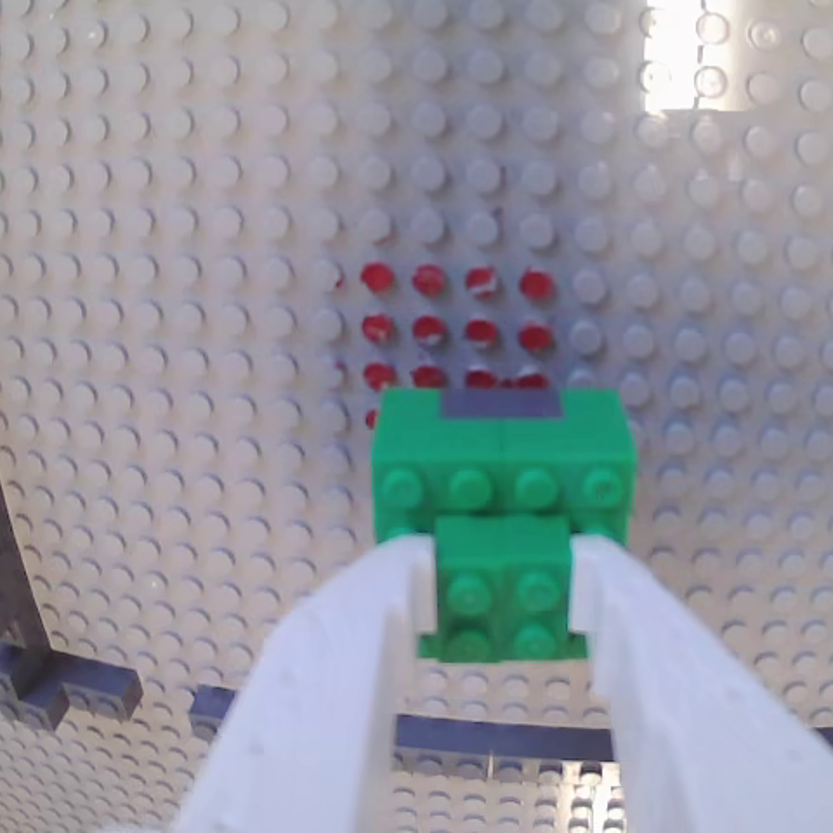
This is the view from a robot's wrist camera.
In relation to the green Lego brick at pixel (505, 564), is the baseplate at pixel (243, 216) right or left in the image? left
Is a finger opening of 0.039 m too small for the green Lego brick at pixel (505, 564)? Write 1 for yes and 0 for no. 0
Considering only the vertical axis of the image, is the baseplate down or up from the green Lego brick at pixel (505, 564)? up
